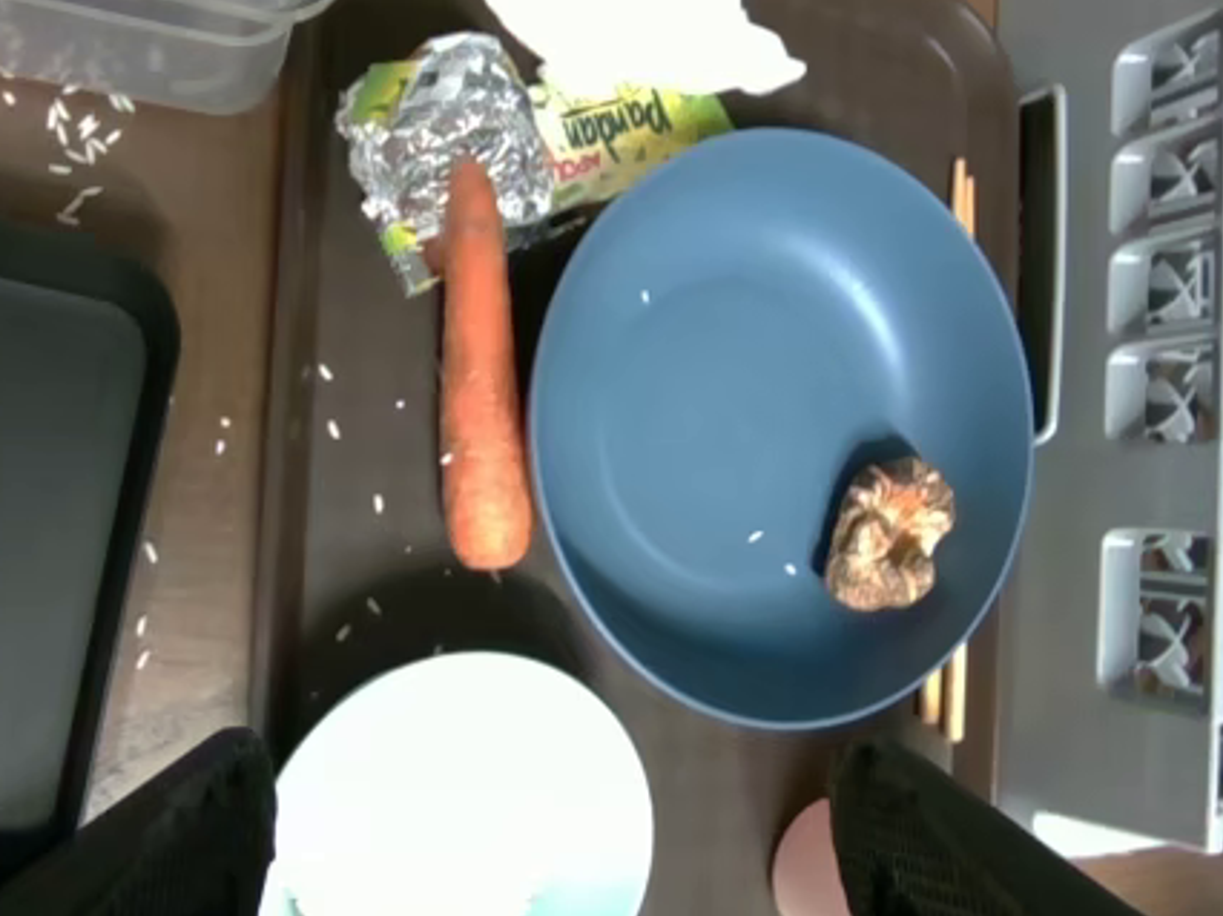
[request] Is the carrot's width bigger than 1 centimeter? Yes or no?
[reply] yes
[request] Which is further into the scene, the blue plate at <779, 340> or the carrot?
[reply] the blue plate
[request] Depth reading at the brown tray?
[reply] 39.2 centimeters
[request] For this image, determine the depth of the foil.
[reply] 29.7 centimeters
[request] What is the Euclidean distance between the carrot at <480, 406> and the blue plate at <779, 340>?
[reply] 13.4 centimeters
